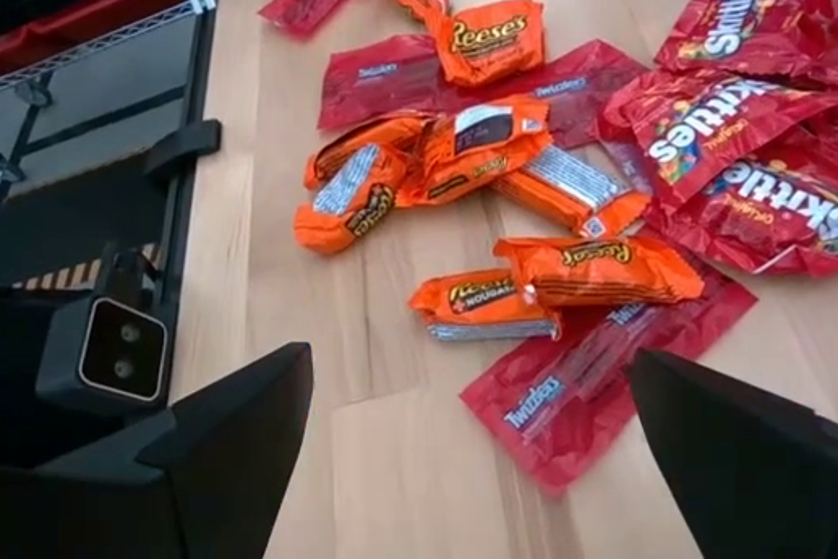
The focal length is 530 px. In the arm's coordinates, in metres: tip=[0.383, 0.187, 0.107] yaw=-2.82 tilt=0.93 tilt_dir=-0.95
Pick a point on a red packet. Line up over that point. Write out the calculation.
Red packet: at (550, 397)
Spot straight below the gripper: (558, 448)
Offset right in the picture ≈ 0.000 m
Offset up in the picture ≈ 0.019 m
Picture right, in the arm's axes = (cos(yaw), sin(yaw)) = (cos(-2.82), sin(-2.82)) = (-0.949, -0.316)
Picture up, in the arm's axes = (-sin(yaw), cos(yaw)) = (0.316, -0.949)
Move = offset right * picture right + offset up * picture up = 0.000 * (-0.949, -0.316) + 0.019 * (0.316, -0.949) = (0.006, -0.018) m
New position = tip + move = (0.383, 0.187) + (0.006, -0.018) = (0.389, 0.169) m
Length of the move = sqrt(0.006^2 + (-0.018)^2) = 0.019 m
Lined up before the move (within 0.02 m)? 0.019 < 0.02, so yes
